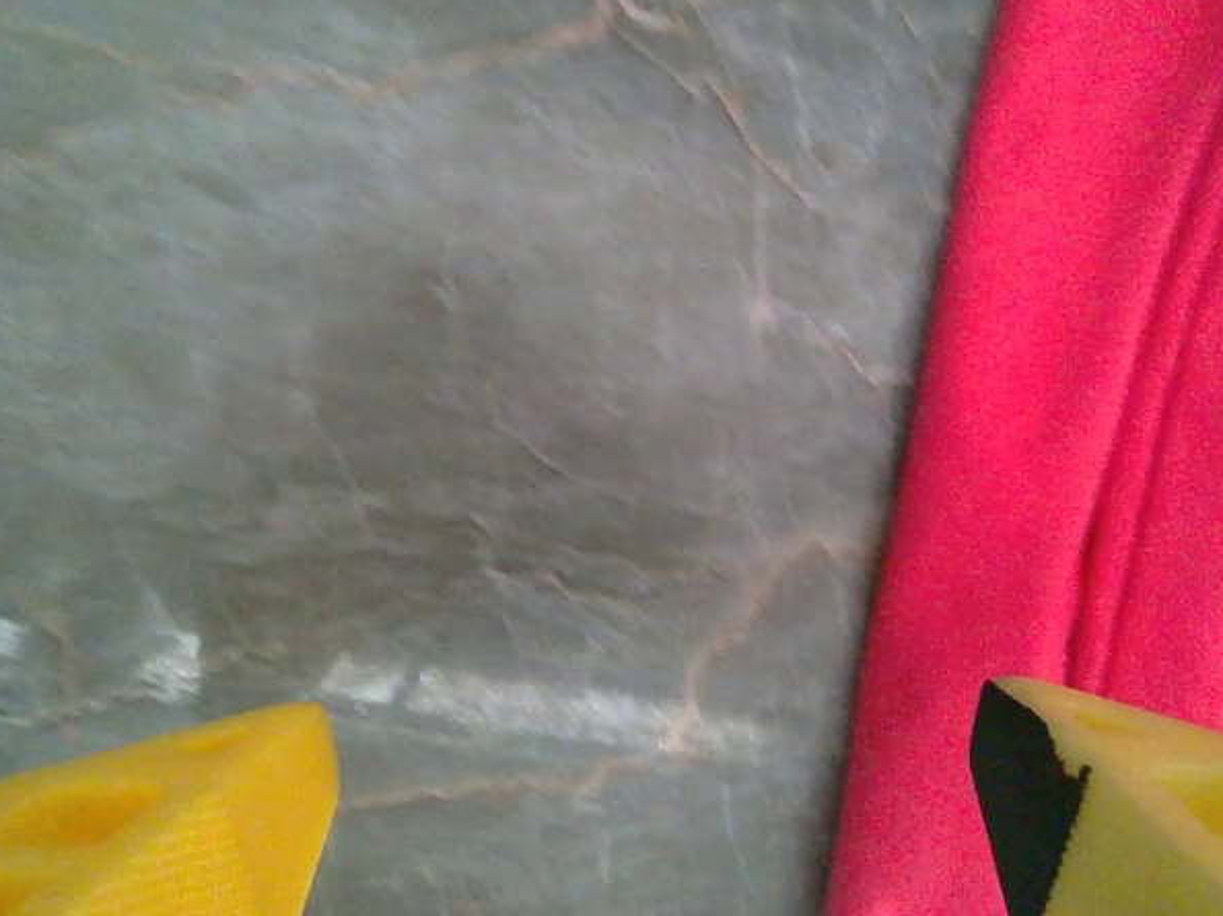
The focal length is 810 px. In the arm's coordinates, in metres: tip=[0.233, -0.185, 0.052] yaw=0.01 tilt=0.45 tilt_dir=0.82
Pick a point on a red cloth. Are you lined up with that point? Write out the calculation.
Red cloth: pixel (1096, 534)
Spot straight below the gripper: (572, 604)
Offset right in the image: about 0.095 m
Offset up in the image: about 0.006 m
Image right, in the arm's axes = (cos(yaw), sin(yaw)) = (cos(0.01), sin(0.01)) = (1.000, 0.010)
Image up, in the arm's axes = (-sin(yaw), cos(yaw)) = (-0.010, 1.000)
Move = offset right * image right + offset up * image up = 0.095 * (1.000, 0.010) + 0.006 * (-0.010, 1.000) = (0.095, 0.007) m
New position = tip + move = (0.233, -0.185) + (0.095, 0.007) = (0.328, -0.178) m
Distance to move = sqrt(0.095^2 + 0.007^2) = 0.095 m
Lined up (within 0.02 m)? 0.095 >= 0.02, so no
